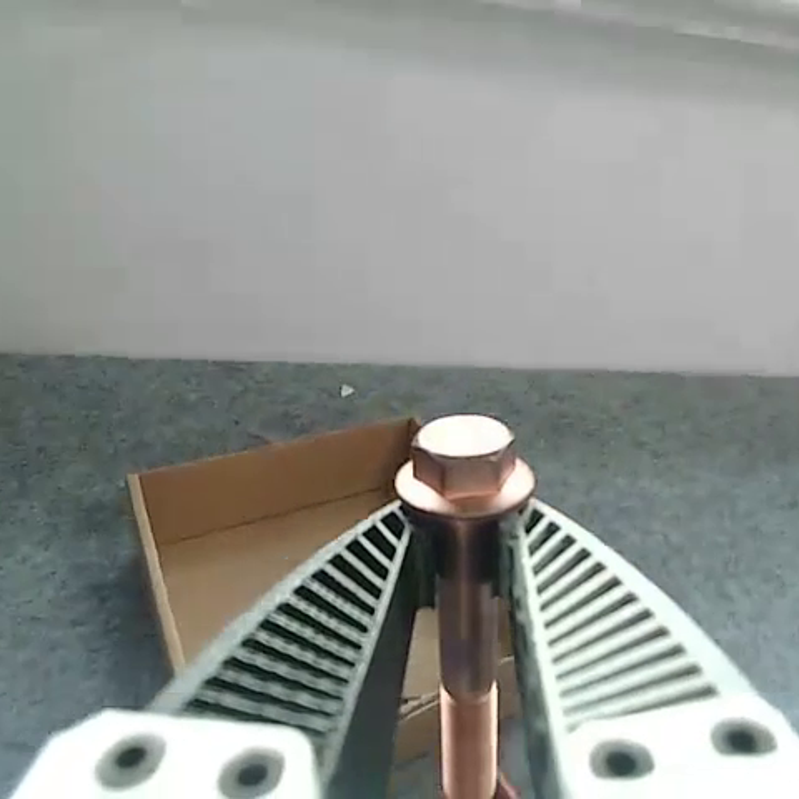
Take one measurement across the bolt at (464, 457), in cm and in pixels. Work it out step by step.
Actual size ≈ 1.7 cm
Edges: (411, 463), (514, 452)
Size in pixels = √((514 − 411)² + (463 − 452)²) = 104 px
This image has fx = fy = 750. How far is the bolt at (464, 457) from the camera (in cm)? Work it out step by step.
Depth = focal length × actual size / size in pixels = 750 × 1.7 / 104 = 12.3 cm
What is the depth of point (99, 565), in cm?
36.3
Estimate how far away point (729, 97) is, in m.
0.478
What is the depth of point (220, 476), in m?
0.368
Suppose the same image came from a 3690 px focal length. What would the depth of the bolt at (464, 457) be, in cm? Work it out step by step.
Depth = focal length × actual size / size in pixels = 3690 × 1.7 / 104 = 60.3 cm
